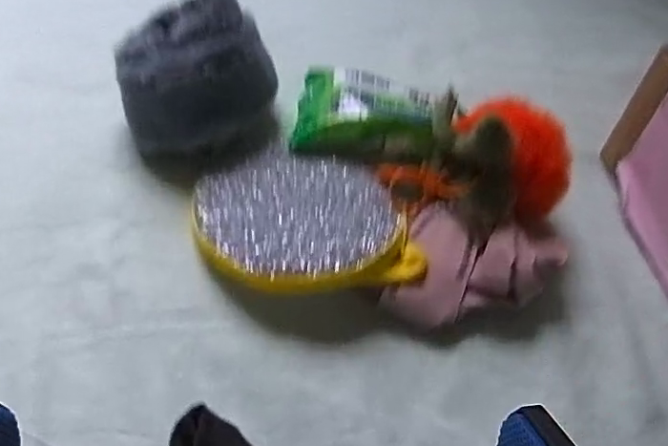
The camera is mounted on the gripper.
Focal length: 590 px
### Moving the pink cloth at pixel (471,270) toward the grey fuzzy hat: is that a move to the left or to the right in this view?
left

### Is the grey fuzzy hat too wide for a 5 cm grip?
Yes.

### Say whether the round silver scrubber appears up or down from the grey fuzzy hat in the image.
down

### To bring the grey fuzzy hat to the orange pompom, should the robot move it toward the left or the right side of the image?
right

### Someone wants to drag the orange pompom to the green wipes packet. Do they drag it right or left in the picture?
left

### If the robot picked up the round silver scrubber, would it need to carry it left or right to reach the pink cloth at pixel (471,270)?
right

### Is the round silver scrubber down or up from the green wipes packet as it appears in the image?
down

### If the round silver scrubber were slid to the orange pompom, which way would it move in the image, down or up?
up

